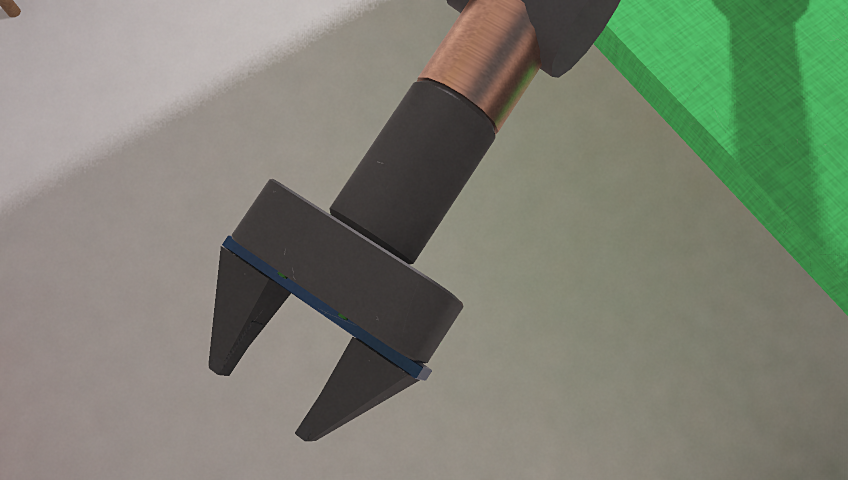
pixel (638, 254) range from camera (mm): 1371
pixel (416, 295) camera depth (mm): 304
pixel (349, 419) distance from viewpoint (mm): 328
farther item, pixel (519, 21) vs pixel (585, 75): pixel (585, 75)
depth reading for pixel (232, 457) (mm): 1245
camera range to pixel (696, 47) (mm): 572
